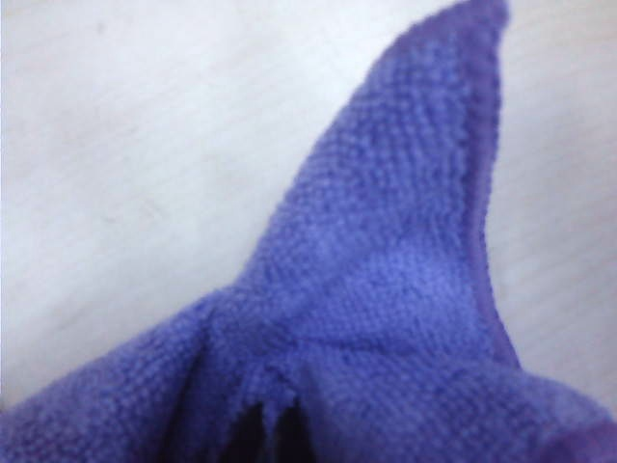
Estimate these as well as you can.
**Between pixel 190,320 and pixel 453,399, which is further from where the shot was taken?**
pixel 190,320

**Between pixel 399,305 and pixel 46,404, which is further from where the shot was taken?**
pixel 399,305

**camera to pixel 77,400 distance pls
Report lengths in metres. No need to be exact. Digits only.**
0.08

